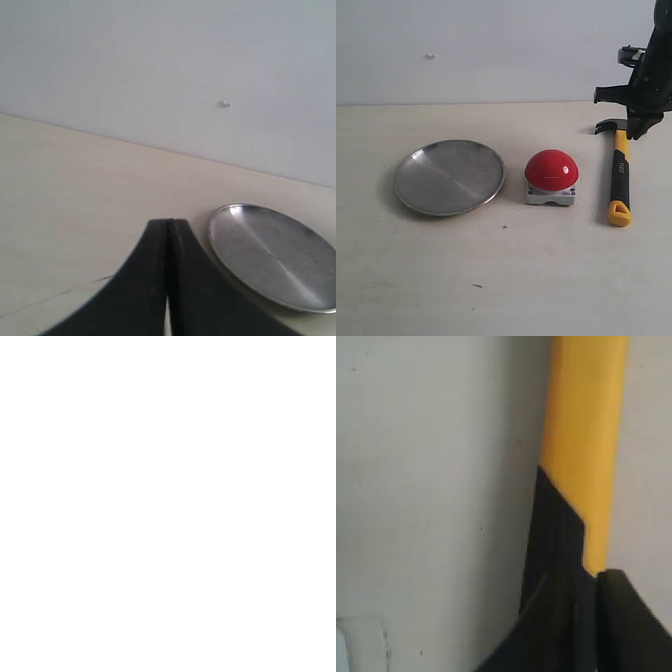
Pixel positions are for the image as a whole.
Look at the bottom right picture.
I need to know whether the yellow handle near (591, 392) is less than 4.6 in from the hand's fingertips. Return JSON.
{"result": true}

